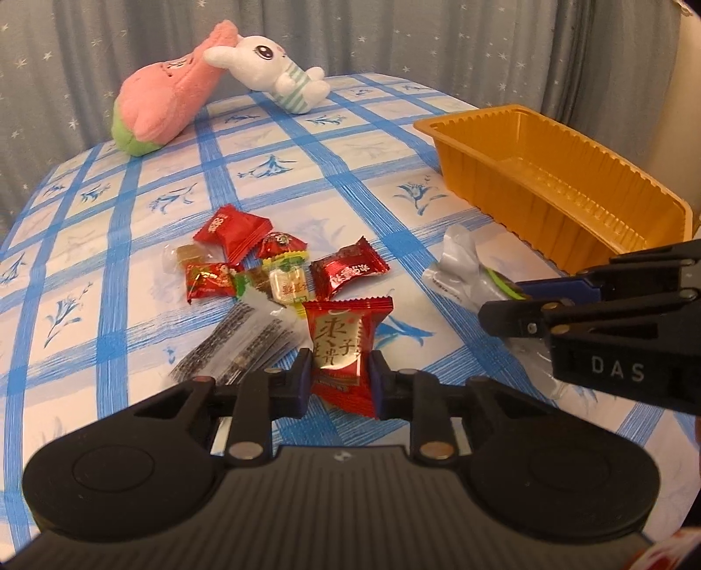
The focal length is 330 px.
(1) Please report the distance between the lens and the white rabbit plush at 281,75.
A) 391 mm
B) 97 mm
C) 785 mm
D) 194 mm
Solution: A)
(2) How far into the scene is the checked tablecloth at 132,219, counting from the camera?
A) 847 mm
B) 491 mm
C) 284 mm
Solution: C)
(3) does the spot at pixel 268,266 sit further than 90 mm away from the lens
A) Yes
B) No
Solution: A)
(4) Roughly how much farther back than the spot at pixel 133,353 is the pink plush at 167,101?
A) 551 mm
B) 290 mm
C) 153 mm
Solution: C)
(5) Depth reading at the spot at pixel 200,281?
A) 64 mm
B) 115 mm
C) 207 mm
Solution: C)
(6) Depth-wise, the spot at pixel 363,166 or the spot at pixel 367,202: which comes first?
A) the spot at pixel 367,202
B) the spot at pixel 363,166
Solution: A)
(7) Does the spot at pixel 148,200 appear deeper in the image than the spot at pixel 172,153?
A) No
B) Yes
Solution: A)
